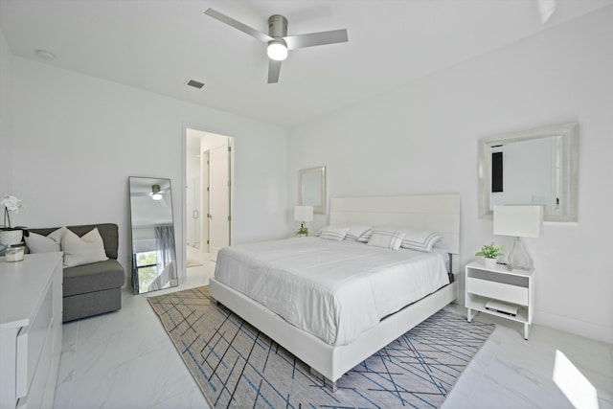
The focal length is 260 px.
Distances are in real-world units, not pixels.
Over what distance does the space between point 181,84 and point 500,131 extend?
160 inches

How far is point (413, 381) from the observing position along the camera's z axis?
5.90 ft

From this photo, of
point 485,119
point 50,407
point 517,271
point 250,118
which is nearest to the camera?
point 50,407

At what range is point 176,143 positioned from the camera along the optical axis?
420cm

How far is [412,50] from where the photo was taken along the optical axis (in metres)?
2.85

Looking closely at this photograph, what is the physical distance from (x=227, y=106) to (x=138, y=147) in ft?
5.08

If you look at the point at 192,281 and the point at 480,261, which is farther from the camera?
the point at 192,281

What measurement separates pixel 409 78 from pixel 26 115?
4.74m

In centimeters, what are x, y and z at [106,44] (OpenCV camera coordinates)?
(-211, -169, 276)

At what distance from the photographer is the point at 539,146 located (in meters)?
2.61

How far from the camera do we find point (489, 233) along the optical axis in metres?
2.93

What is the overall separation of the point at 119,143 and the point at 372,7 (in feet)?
11.9

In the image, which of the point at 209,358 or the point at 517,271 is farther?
the point at 517,271

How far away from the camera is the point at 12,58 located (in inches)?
118

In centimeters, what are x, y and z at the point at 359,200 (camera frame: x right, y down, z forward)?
(85, -6, 420)

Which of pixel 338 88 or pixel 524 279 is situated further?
pixel 338 88

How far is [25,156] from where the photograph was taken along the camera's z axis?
10.1ft

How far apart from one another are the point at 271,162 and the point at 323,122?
1.37m

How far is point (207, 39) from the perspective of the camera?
105 inches

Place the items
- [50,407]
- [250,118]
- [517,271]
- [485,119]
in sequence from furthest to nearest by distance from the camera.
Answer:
[250,118] > [485,119] > [517,271] > [50,407]

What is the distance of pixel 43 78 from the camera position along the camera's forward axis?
3.18 m

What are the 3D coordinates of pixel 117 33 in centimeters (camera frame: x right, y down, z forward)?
(-186, -168, 257)

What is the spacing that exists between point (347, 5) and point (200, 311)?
131 inches
